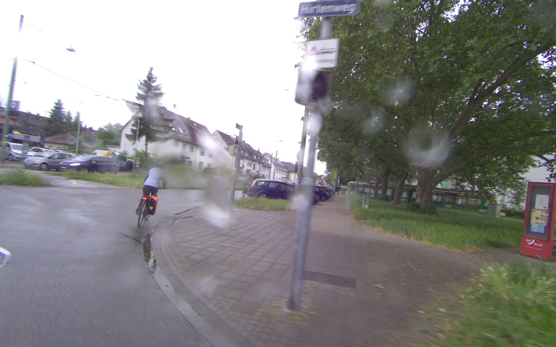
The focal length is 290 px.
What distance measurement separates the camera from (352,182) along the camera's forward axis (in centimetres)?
6054

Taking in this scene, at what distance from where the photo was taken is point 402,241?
8.99 m

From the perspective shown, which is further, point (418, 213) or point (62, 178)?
point (62, 178)

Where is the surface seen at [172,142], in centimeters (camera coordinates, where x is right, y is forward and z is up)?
(-1880, 5028, 657)

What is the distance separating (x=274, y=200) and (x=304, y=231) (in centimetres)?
730

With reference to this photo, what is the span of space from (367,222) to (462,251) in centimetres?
397

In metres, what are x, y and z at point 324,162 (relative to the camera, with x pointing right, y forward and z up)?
(7.83, 49.24, 3.13)

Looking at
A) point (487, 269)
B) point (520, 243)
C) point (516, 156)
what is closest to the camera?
point (487, 269)

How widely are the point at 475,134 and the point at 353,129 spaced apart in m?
8.27

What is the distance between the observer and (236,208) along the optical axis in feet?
46.1

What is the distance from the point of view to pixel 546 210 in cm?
845

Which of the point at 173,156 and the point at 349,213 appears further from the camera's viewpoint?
the point at 173,156

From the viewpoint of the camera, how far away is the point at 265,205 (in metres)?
14.5

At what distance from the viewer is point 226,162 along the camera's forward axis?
7710 centimetres

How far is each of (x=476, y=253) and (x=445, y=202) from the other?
39.1 meters

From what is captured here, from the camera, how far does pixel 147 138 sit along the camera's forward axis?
4142 centimetres

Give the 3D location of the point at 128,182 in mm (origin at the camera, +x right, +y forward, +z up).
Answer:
(-8710, 16519, -75)

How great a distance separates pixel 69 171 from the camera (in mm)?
19453

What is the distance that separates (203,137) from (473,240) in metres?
58.4

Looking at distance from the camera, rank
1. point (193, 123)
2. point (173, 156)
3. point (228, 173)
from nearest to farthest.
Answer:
point (173, 156), point (193, 123), point (228, 173)

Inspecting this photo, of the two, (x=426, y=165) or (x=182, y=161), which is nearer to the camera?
(x=426, y=165)

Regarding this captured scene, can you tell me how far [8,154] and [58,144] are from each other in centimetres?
3461

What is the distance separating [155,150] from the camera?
164ft
